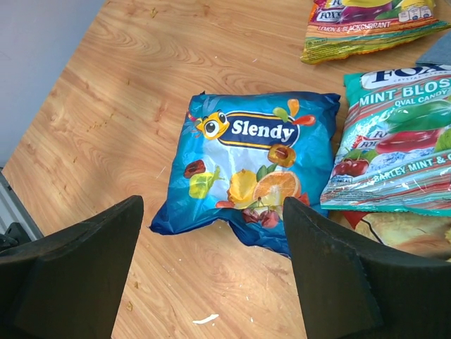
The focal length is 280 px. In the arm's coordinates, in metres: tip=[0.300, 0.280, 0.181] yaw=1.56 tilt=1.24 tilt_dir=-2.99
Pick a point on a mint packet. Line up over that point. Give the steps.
Mint packet: pixel (398, 138)
Where the gripper would land: (275, 229)
Offset right in the image ≈ 0.111 m
Offset up in the image ≈ 0.063 m
Image right, in the arm's axes = (cos(yaw), sin(yaw)) = (cos(1.56), sin(1.56)) = (0.011, 1.000)
Image up, in the arm's axes = (-sin(yaw), cos(yaw)) = (-1.000, 0.011)
Move = offset right · image right + offset up · image up = 0.111 · (0.011, 1.000) + 0.063 · (-1.000, 0.011) = (-0.062, 0.112) m
New position = tip + move = (0.300, 0.280) + (-0.062, 0.112) = (0.238, 0.392) m
Length of the move = √((-0.062)² + 0.112²) = 0.128 m
Already lined up (within 0.02 m)? 0.128 ≥ 0.02, so no
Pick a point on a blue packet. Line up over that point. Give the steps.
Blue packet: pixel (250, 170)
Where the gripper would land: (275, 229)
Offset right in the image ≈ -0.019 m
Offset up in the image ≈ 0.058 m
Image right, in the arm's axes = (cos(yaw), sin(yaw)) = (cos(1.56), sin(1.56)) = (0.011, 1.000)
Image up, in the arm's axes = (-sin(yaw), cos(yaw)) = (-1.000, 0.011)
Move = offset right · image right + offset up · image up = -0.019 · (0.011, 1.000) + 0.058 · (-1.000, 0.011) = (-0.058, -0.018) m
New position = tip + move = (0.300, 0.280) + (-0.058, -0.018) = (0.242, 0.262) m
Length of the move = √((-0.058)² + (-0.018)²) = 0.061 m
Already lined up (within 0.02 m)? 0.061 ≥ 0.02, so no
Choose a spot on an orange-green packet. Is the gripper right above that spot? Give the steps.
Orange-green packet: pixel (366, 24)
Where the gripper would land: (275, 229)
Offset right in the image ≈ 0.109 m
Offset up in the image ≈ 0.190 m
Image right, in the arm's axes = (cos(yaw), sin(yaw)) = (cos(1.56), sin(1.56)) = (0.011, 1.000)
Image up, in the arm's axes = (-sin(yaw), cos(yaw)) = (-1.000, 0.011)
Move = offset right · image right + offset up · image up = 0.109 · (0.011, 1.000) + 0.190 · (-1.000, 0.011) = (-0.189, 0.111) m
New position = tip + move = (0.300, 0.280) + (-0.189, 0.111) = (0.111, 0.391) m
Length of the move = √((-0.189)² + 0.111²) = 0.219 m
Lined up (within 0.02 m)? 0.219 ≥ 0.02, so no
